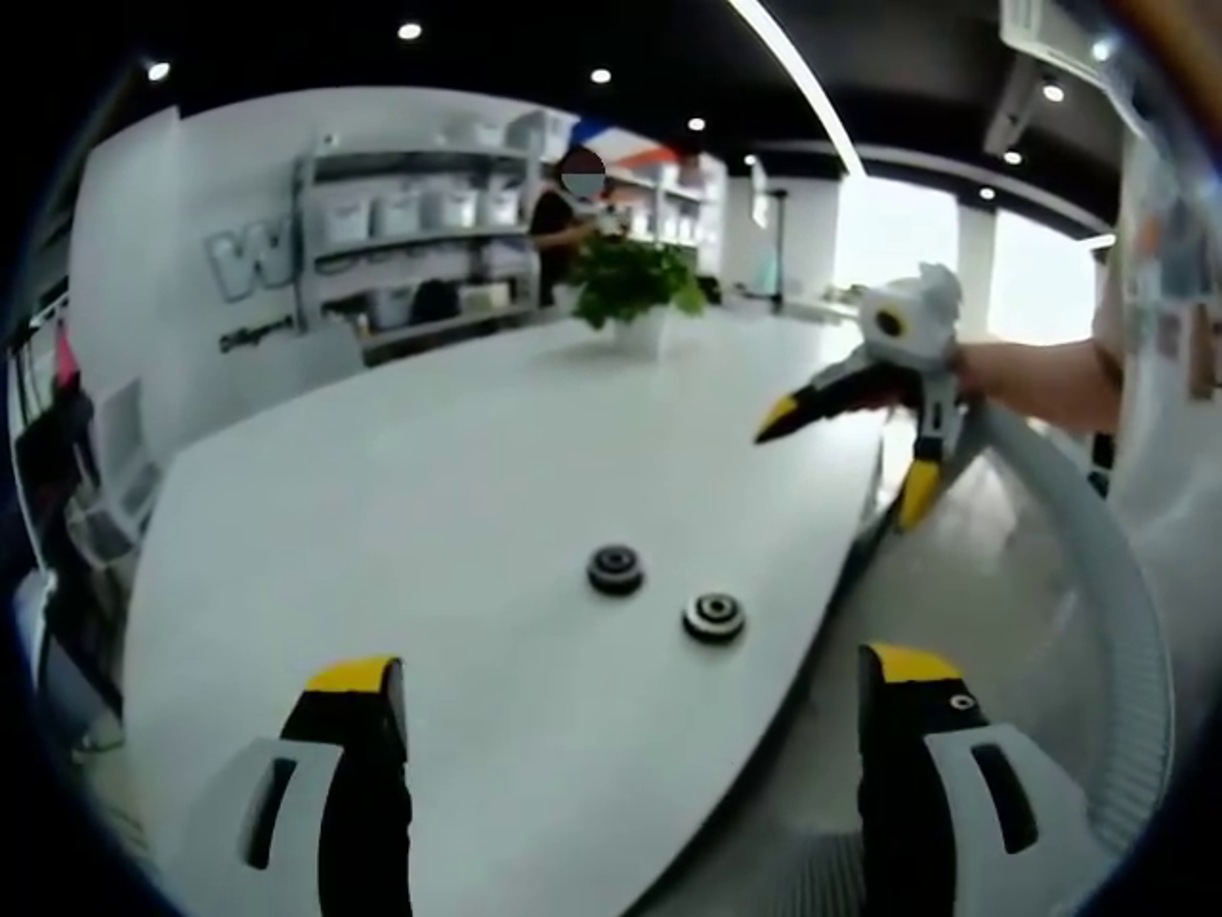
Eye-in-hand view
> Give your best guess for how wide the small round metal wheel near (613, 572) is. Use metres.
0.042 m
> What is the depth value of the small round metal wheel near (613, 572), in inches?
It's roughly 11.8 in from the lens.
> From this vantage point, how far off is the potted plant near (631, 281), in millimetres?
About 850 mm from the camera.
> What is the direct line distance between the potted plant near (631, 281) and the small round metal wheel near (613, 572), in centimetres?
74.7 cm
